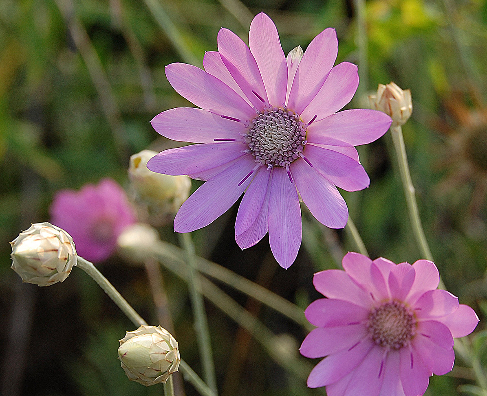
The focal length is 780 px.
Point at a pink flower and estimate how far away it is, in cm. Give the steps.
Pixel: (266, 137)
Endpoints: (249, 246), (272, 22)
Span in pixels = sqrt((272 - 249)^2 + (246 - 22)^2) = 225 px
Real span ≈ 4.0 cm
Distance = focal length * real span / span in pixels = 780 * 4.0 / 225 = 13.9 cm
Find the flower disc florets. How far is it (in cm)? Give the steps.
Pixel: (276, 137)
Endpoints: (254, 156), (298, 117)
Span in pixels = sqrt((298 - 254)^2 + (156 - 117)^2) = 59 px
Real span ≈ 1.1 cm
Distance = focal length * real span / span in pixels = 780 * 1.1 / 59 = 14.5 cm
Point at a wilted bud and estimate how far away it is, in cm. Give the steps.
Pixel: (155, 189)
Endpoints: (131, 156), (174, 214)
Span in pixels = sqrt((174 - 131)^2 + (214 - 156)^2) = 72 px
Real span ≈ 1.5 cm
Distance = focal length * real span / span in pixels = 780 * 1.5 / 72 = 16.2 cm
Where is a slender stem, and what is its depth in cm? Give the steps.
Pixel: (409, 191)
Endpoints: (393, 122), (426, 258)
Span in pixels = sqrt((426 - 393)^2 + (258 - 122)^2) = 140 px
Real span ≈ 2.5 cm
Distance = focal length * real span / span in pixels = 780 * 2.5 / 140 = 13.9 cm
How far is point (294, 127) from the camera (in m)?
0.14
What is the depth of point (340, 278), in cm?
14.0
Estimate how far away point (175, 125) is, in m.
0.14
